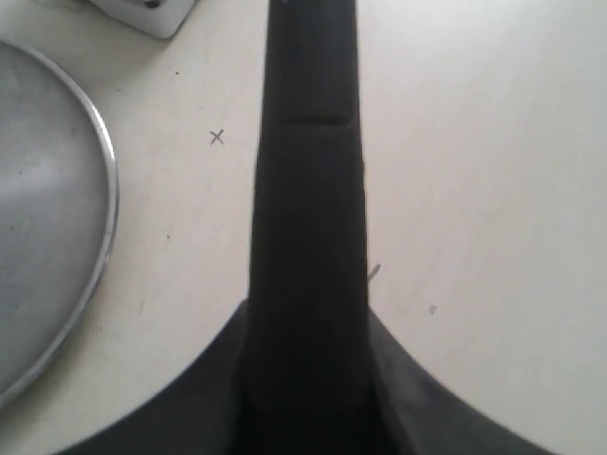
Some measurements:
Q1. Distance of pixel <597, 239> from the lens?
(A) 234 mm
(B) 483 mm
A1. (A)

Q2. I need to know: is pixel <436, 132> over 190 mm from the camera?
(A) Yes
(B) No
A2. (A)

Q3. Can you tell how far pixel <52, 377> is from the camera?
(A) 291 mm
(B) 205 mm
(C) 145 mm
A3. (B)

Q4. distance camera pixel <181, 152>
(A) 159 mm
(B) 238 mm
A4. (B)

